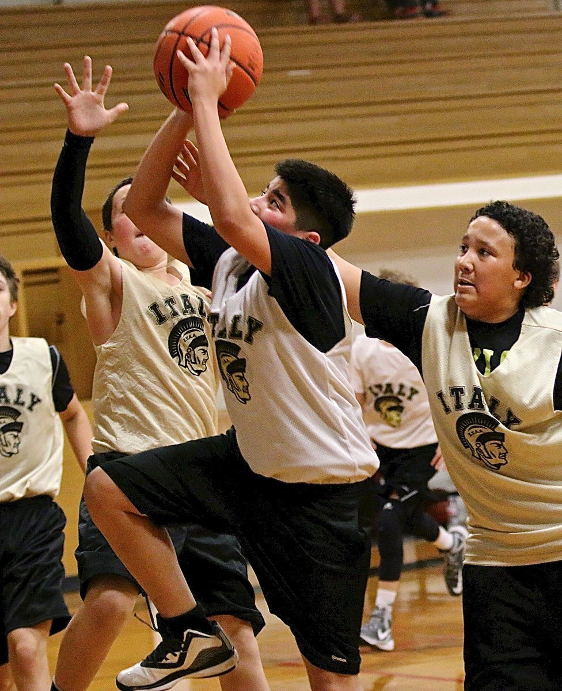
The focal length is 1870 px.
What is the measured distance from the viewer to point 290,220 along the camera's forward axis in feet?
16.8

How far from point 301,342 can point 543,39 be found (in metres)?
14.6

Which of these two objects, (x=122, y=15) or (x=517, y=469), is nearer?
(x=517, y=469)

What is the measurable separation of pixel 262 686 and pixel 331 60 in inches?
493

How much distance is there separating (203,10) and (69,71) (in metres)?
0.55

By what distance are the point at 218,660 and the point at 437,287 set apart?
37.7ft

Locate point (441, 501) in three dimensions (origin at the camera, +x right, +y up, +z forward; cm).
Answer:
(100, -97, 1163)

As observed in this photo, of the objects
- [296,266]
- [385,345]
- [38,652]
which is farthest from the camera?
[385,345]

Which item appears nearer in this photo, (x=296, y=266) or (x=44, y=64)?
(x=296, y=266)

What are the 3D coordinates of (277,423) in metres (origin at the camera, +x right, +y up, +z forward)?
(-0.01, -0.20, 4.75)

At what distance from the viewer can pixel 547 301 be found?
202 inches

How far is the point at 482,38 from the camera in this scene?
1862 cm

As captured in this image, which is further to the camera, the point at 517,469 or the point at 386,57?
the point at 386,57

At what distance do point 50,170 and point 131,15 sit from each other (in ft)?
11.6

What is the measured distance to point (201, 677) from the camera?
4.86 meters

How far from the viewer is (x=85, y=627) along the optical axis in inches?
221

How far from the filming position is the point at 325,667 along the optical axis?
15.7 ft

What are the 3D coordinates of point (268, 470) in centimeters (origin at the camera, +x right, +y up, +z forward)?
(-3, -32, 479)

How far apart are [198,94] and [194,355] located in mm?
1941

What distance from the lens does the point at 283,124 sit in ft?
53.4

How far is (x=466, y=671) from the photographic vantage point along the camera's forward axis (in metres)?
4.86

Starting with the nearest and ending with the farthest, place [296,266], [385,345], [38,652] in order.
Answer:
[296,266]
[38,652]
[385,345]

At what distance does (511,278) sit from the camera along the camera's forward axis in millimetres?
4969
